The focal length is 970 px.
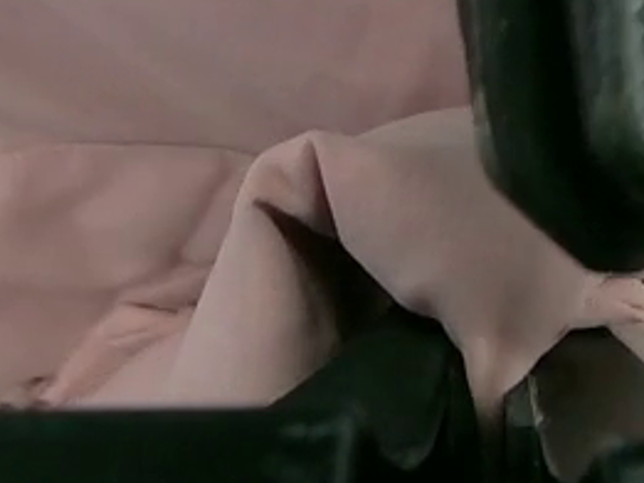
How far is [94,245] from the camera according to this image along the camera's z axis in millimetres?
180

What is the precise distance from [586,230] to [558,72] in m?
0.011

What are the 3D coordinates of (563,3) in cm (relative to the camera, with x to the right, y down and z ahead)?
(1.5, -1.5, 6.0)

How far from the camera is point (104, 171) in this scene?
175 millimetres

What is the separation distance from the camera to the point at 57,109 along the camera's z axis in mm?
172

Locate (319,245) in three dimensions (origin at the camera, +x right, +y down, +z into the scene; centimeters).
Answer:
(0.0, 0.0, 12.2)

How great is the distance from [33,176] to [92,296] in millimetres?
24

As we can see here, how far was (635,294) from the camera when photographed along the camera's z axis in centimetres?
9.9

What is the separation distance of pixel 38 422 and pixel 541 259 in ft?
0.225

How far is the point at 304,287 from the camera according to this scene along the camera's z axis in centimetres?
12.1

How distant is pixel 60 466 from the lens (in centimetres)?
3.6

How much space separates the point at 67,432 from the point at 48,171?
148 mm

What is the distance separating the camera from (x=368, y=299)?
125 mm

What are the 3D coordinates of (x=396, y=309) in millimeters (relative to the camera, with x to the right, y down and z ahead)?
(8, 7, 107)

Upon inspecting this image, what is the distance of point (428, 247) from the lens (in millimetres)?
103

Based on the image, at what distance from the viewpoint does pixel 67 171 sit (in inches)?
6.98
